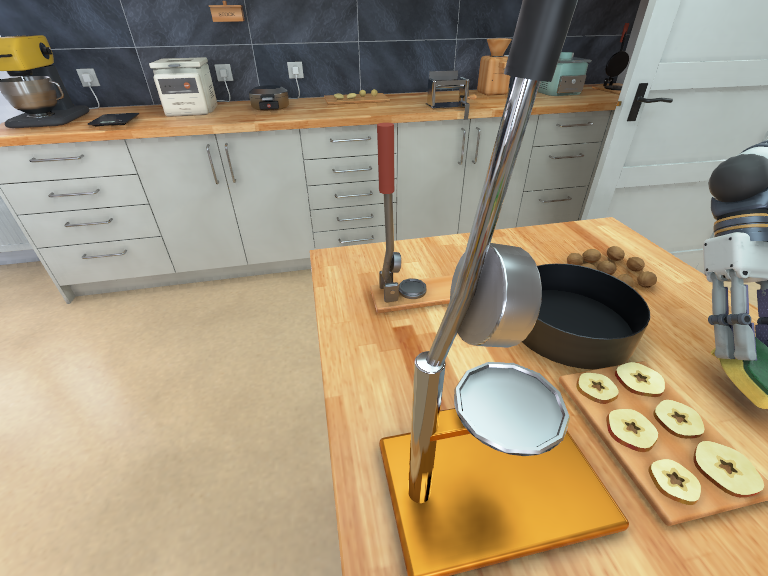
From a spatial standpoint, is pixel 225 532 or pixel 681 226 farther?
pixel 681 226

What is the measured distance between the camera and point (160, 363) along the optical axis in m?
1.820

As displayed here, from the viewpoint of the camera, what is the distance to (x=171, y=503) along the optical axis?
1.299 metres

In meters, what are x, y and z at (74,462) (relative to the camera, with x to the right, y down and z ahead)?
(-1.134, 0.640, 1.421)

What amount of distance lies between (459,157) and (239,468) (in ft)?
6.065

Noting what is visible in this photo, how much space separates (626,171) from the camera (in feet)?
6.063

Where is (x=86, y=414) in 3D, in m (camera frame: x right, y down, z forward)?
(-1.221, 0.519, 1.592)

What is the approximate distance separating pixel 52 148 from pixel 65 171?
106mm

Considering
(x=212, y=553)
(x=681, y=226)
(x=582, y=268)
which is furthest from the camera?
(x=681, y=226)

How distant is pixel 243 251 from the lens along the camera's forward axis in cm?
223.6

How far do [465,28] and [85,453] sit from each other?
9.323ft

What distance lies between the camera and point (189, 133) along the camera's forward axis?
1815mm

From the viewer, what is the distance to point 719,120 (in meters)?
1.792

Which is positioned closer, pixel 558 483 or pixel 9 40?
pixel 558 483

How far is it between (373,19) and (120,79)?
1440 mm

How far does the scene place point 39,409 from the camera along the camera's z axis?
5.297ft

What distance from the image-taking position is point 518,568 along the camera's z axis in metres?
0.370

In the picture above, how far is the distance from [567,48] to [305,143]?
6.111ft

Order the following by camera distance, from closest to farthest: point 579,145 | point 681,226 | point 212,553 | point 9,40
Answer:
1. point 212,553
2. point 9,40
3. point 681,226
4. point 579,145

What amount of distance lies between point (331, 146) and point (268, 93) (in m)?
0.432

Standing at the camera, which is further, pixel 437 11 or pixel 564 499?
pixel 437 11

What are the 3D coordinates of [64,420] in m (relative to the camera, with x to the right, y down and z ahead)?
(-1.293, 0.536, 1.569)

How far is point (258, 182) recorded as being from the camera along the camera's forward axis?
2032 mm
